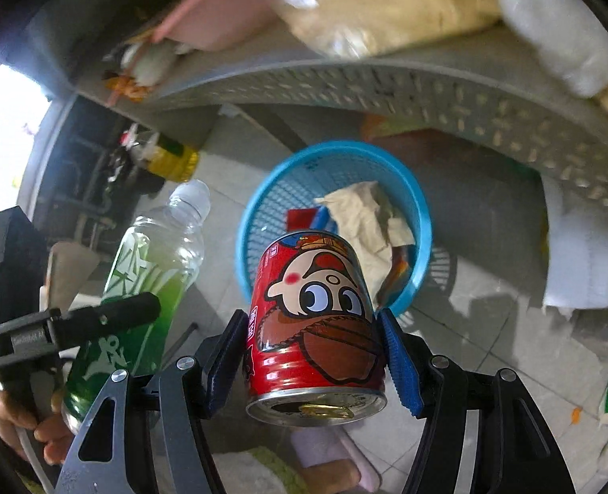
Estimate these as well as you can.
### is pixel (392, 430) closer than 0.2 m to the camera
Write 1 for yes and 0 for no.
0

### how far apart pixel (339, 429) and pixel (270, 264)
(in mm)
Around 451 mm.

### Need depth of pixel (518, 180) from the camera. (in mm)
The camera is 312 mm from pixel (518, 180).

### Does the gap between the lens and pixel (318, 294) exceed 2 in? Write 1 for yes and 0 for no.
1

